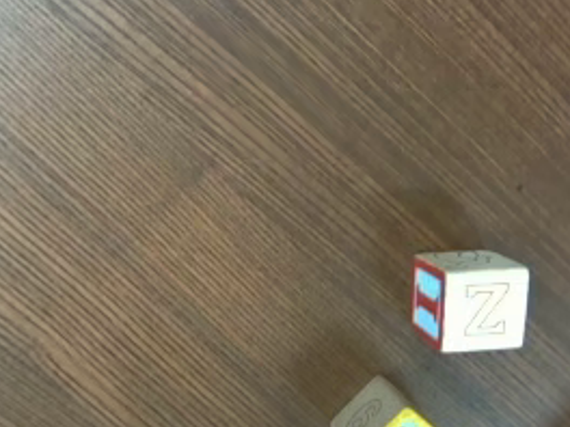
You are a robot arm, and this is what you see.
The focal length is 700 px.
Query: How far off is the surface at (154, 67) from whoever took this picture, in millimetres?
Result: That's 247 mm.
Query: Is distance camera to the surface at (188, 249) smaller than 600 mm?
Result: yes
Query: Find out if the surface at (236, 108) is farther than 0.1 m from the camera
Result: yes
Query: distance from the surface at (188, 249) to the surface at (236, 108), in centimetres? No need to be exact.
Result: Best guess: 5 cm.
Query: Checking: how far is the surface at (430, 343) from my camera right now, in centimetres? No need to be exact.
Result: Around 26 cm.
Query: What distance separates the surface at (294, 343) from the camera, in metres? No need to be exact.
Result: It's 0.27 m away.
